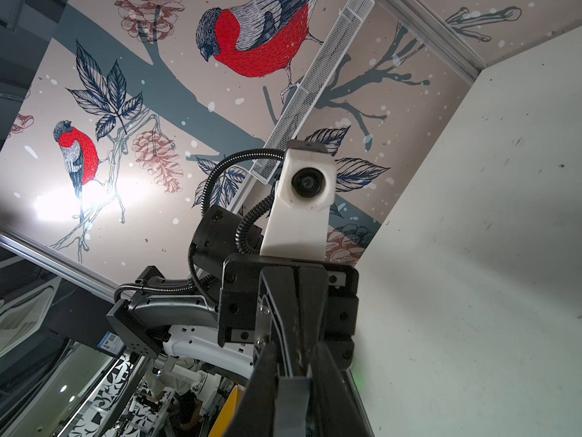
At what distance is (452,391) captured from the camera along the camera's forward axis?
12.04 inches

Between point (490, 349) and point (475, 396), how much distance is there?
0.053 metres

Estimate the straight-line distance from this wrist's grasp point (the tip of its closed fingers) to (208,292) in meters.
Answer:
0.252

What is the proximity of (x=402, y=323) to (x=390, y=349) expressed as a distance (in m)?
0.046

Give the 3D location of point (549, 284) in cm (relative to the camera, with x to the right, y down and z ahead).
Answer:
(28.9, 6.9, 27.1)

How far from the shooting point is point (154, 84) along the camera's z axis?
0.630 metres

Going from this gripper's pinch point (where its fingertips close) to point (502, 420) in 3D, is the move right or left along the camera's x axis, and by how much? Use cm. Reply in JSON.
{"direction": "right", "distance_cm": 21.7}

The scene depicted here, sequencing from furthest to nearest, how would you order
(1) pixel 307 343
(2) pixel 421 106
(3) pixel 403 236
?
1. (2) pixel 421 106
2. (3) pixel 403 236
3. (1) pixel 307 343

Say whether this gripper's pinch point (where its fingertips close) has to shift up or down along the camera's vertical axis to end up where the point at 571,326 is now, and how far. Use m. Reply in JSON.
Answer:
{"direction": "down", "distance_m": 0.050}

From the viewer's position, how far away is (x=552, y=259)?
11.03 inches

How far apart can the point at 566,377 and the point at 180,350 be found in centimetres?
47.0

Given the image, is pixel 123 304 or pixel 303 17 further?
pixel 303 17

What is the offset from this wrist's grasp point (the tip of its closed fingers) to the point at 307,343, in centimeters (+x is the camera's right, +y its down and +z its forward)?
(0.7, 0.5, 1.9)

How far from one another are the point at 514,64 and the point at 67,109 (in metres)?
1.050

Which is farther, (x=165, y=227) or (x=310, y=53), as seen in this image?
(x=165, y=227)

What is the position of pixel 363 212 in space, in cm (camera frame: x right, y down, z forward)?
(21.8, -1.6, 72.9)

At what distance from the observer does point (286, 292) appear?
14.3 cm

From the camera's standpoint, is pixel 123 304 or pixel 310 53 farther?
pixel 310 53

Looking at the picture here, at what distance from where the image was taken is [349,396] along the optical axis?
0.226 feet

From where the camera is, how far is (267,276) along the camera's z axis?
0.154 m

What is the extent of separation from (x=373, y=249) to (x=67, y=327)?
0.919m

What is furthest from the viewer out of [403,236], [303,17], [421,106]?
[421,106]

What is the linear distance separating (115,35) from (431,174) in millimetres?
831

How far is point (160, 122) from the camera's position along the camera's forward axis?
0.647 meters

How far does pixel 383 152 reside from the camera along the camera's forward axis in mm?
696

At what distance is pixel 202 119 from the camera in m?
0.652

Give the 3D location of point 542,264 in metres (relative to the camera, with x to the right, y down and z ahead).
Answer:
(0.298, 0.051, 0.286)
